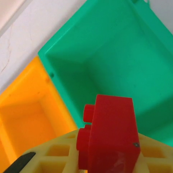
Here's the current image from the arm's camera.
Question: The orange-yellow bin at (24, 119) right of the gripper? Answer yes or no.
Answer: No

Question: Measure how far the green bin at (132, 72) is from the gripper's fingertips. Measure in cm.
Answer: 12.3 cm

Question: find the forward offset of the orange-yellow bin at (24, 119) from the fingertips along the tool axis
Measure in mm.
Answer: 109 mm

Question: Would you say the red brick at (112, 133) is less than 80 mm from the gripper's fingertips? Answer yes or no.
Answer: Yes

